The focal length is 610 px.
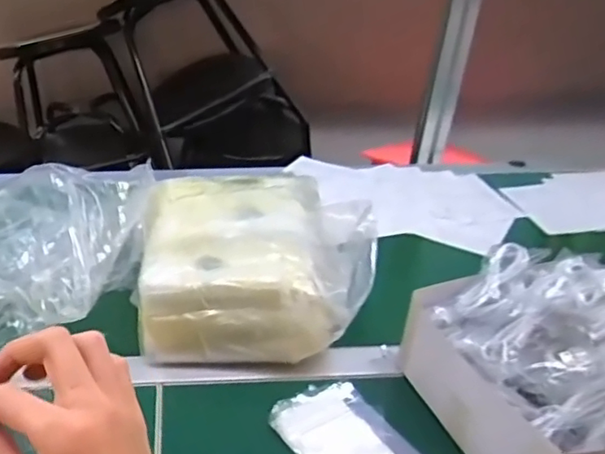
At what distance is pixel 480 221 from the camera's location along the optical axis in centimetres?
92.3

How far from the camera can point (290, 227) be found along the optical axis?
2.128 ft

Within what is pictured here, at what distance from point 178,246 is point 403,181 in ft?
1.47

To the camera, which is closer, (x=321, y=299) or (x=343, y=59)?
(x=321, y=299)

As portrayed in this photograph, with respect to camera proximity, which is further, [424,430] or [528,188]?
[528,188]

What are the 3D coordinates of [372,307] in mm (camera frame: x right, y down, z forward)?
(104, 131, 987)

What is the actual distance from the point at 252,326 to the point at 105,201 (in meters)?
0.20

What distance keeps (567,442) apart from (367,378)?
7.46 inches

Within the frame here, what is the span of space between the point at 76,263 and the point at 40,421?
0.31m

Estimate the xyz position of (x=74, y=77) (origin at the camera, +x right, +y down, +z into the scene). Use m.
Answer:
(-0.671, -0.431, 1.762)

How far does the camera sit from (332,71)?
1.75 m

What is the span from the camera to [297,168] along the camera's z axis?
1.04 meters

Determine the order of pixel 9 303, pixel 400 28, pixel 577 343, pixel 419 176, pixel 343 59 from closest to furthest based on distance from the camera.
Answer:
pixel 577 343 < pixel 9 303 < pixel 419 176 < pixel 400 28 < pixel 343 59

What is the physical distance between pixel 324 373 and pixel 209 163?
1217 millimetres

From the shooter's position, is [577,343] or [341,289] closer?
[577,343]

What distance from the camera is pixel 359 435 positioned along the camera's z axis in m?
0.55

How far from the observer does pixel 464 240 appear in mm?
879

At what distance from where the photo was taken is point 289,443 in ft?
1.75

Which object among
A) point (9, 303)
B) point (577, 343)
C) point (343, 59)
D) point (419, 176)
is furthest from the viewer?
point (343, 59)

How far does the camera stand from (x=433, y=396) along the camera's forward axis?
1.937ft

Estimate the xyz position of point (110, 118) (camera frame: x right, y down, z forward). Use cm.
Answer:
(-49.2, -27.1, 153.4)

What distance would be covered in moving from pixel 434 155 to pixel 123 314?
60.9 centimetres

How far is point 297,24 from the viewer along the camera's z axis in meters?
1.78
